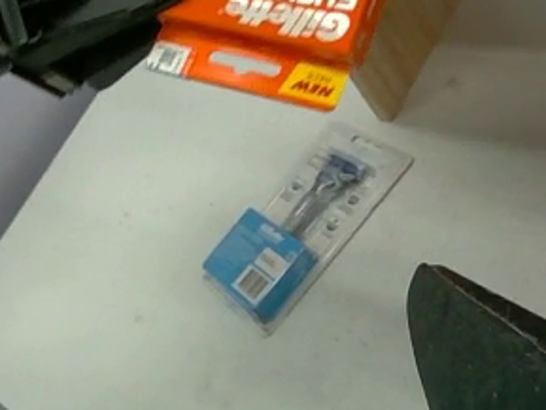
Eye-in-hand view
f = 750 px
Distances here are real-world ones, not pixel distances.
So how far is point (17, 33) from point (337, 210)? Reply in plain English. Estimated: 0.365 m.
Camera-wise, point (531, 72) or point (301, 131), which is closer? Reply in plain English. Point (531, 72) is the nearer one.
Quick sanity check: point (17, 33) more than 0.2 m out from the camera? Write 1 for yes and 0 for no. 1
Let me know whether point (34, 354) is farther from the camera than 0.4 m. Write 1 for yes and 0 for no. 1
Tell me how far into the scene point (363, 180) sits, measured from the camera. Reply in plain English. Roughly 0.649 m.
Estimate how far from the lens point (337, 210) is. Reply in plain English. 0.647 m or so.
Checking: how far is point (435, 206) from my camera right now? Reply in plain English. It's roughly 0.602 m from the lens.
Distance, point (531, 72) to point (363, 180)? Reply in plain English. The distance is about 0.160 m.
